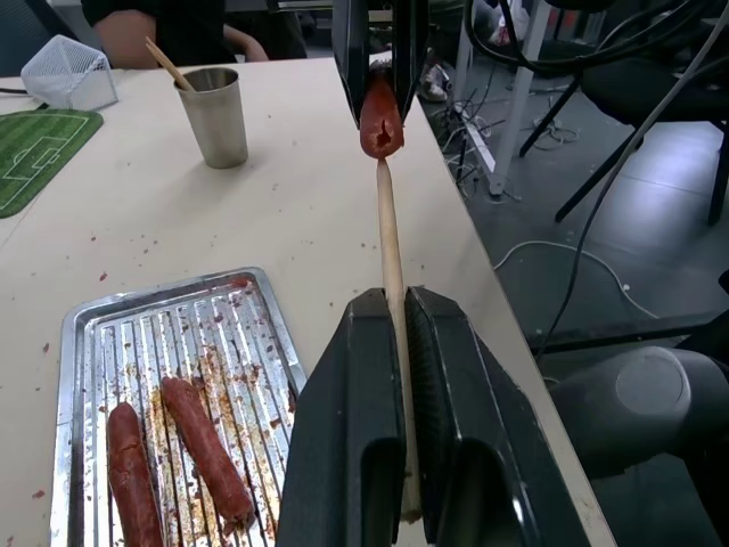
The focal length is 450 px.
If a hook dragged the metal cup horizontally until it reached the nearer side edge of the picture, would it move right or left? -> Left
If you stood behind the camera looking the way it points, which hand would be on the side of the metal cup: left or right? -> Left
